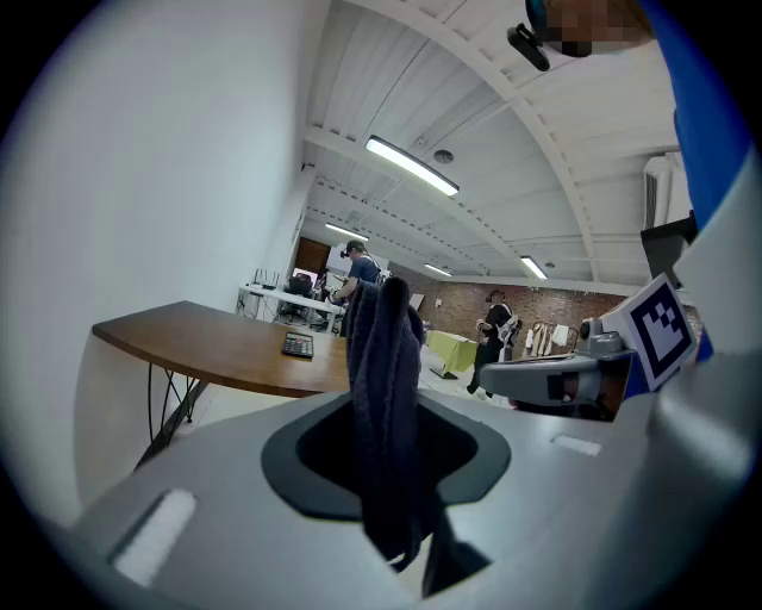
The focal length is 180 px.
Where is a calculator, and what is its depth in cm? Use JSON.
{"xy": [298, 344], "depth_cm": 62.3}
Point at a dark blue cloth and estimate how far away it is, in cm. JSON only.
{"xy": [385, 383], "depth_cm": 8.4}
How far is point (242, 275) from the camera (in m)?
1.43
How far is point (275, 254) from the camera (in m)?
2.29
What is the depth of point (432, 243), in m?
3.99
